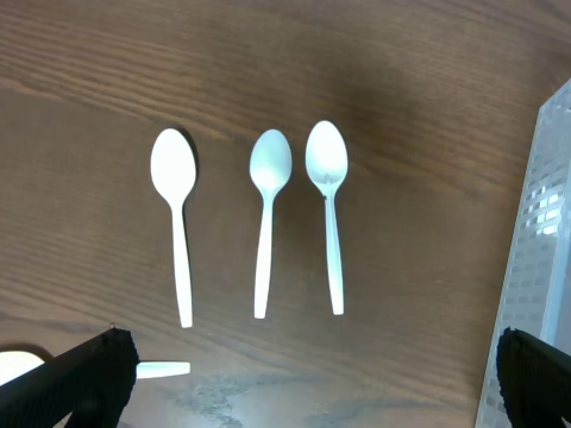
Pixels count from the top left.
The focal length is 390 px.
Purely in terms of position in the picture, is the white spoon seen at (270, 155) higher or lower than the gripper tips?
Higher.

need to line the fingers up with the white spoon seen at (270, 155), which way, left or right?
Left.

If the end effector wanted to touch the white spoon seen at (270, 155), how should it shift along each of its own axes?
Left: 0.037 m; down: 0.033 m; forward: 0.265 m.

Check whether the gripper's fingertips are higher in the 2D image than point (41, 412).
Yes.

